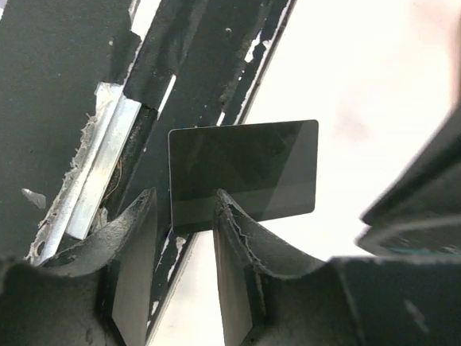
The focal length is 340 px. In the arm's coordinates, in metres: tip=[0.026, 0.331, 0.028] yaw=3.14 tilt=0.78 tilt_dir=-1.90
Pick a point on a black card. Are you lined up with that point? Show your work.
Black card: at (253, 161)
Spot straight below the gripper: (171, 184)
Offset right in the image ≈ 0.044 m
Offset up in the image ≈ 0.010 m
Image right, in the arm's axes = (cos(yaw), sin(yaw)) = (cos(3.14), sin(3.14)) = (-1.000, 0.002)
Image up, in the arm's axes = (-sin(yaw), cos(yaw)) = (-0.002, -1.000)
Move = offset right · image right + offset up · image up = 0.044 · (-1.000, 0.002) + 0.010 · (-0.002, -1.000) = (-0.044, -0.010) m
Goal = tip + move = (0.026, 0.331) + (-0.044, -0.010) = (-0.018, 0.321) m
Distance to move = √((-0.044)² + (-0.010)²) = 0.045 m
Lined up (within 0.02 m)? 0.045 ≥ 0.02, so no
